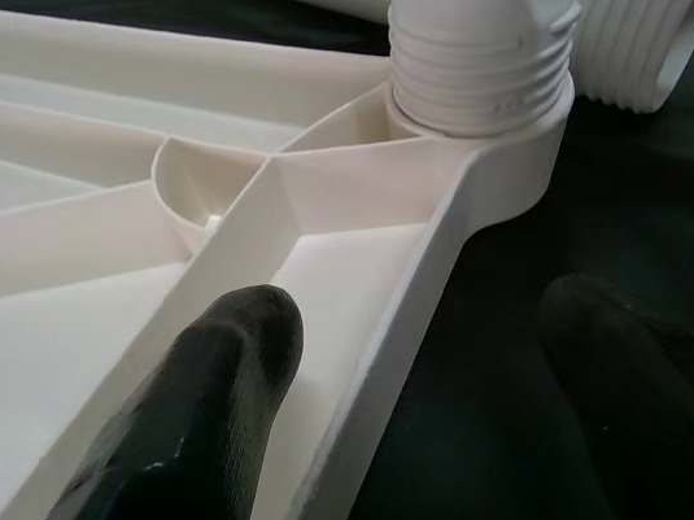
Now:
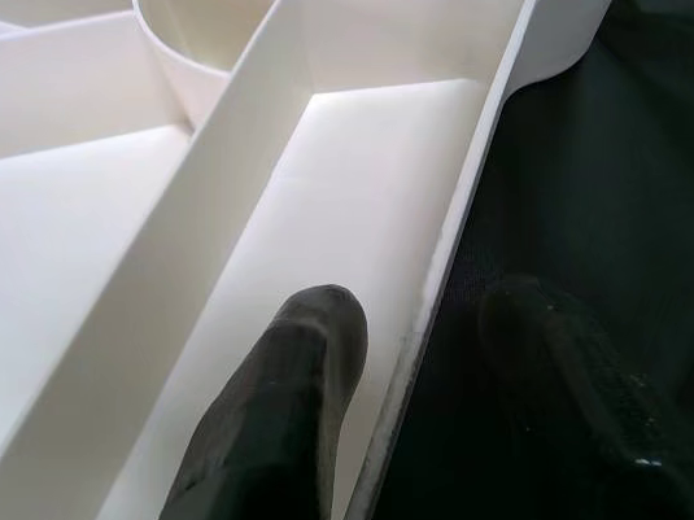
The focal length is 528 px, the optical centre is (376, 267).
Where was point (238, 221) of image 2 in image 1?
hidden
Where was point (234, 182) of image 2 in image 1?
hidden
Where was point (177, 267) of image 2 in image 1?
hidden
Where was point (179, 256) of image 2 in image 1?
hidden
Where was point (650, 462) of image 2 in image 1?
on the gripper
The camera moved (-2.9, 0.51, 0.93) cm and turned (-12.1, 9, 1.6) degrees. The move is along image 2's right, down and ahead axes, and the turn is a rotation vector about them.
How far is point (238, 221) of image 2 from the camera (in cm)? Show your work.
Match in image 1: hidden, so can't triangulate
Estimated depth ≈ 14.7 cm
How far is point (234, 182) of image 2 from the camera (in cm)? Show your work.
Match in image 1: hidden, so can't triangulate
Estimated depth ≈ 14.2 cm
